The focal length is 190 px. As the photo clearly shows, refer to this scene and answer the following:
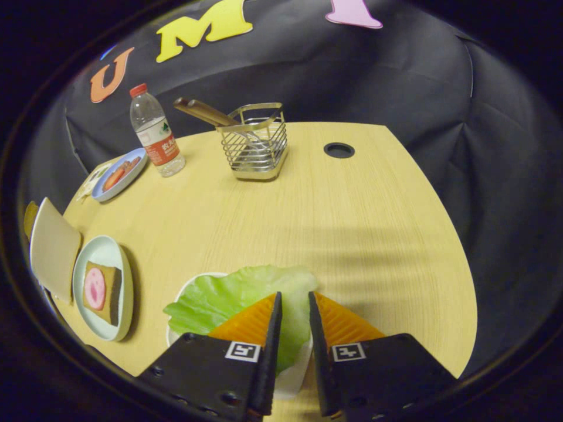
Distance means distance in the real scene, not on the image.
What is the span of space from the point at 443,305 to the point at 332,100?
628 mm

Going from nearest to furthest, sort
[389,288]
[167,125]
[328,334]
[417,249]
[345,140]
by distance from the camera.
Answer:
[328,334]
[389,288]
[417,249]
[167,125]
[345,140]

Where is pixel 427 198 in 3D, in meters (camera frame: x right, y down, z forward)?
(0.219, -0.024, 0.223)

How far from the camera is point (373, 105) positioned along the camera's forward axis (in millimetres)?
461

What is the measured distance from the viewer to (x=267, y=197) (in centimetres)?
25.8

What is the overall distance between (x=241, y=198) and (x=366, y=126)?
1.208 feet

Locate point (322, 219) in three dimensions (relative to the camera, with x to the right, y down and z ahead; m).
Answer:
(0.049, 0.011, 0.219)

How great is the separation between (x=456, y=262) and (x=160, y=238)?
392 millimetres

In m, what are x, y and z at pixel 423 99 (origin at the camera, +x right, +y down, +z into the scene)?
(0.446, -0.429, 0.368)

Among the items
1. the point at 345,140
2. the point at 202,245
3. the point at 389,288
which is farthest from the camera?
the point at 345,140

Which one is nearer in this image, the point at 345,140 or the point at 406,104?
the point at 345,140

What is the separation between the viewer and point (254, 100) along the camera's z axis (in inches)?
19.36

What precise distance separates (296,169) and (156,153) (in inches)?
10.67

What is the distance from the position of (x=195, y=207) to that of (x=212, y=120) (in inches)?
5.72

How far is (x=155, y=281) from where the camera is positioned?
17.7 cm

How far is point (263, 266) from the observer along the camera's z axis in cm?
17.2

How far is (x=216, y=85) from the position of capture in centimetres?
43.7

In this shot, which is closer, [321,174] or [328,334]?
[328,334]

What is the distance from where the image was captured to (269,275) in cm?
16.4

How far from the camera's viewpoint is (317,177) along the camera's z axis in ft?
0.908

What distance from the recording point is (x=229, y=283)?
6.24 inches

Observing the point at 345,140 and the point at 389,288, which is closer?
the point at 389,288
